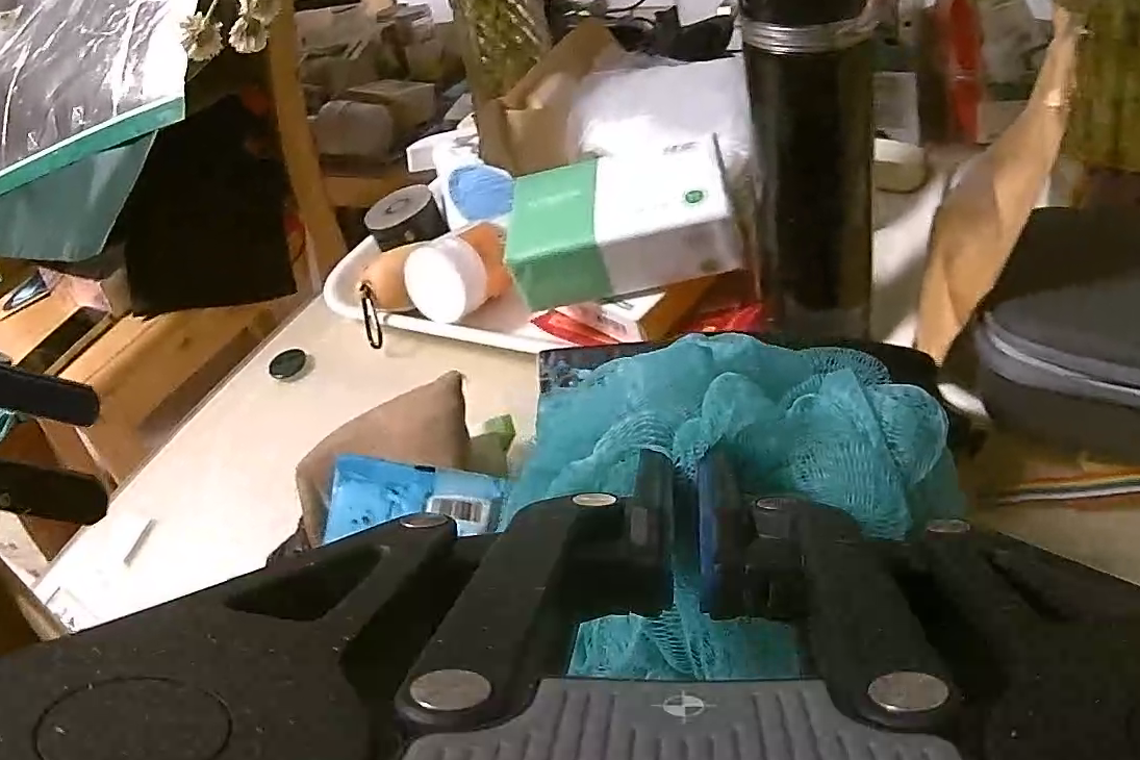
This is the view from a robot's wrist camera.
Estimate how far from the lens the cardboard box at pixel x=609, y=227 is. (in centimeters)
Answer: 43.9 cm
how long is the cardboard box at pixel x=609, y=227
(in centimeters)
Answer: 13.2 cm
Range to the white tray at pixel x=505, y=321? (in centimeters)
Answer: 51.1 cm
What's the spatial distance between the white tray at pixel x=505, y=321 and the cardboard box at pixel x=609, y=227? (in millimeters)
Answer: 120 mm
